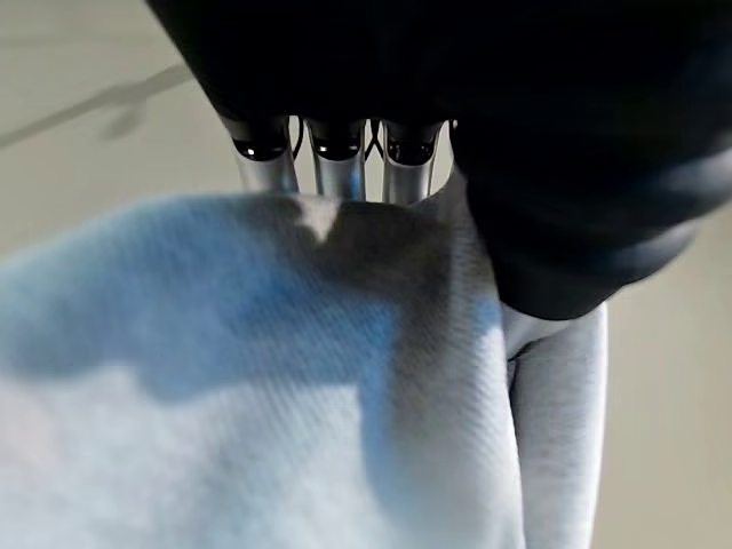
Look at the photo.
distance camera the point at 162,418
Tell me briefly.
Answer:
Depth: 10.1 cm.
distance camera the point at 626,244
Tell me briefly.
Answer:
Depth: 6.9 cm.
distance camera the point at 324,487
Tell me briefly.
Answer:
Depth: 9.4 cm.
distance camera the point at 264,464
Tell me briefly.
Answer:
Depth: 9.4 cm.
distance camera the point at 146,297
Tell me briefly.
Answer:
Depth: 10.7 cm.
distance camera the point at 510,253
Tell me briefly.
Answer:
Depth: 8.2 cm.
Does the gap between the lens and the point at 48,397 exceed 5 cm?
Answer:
yep
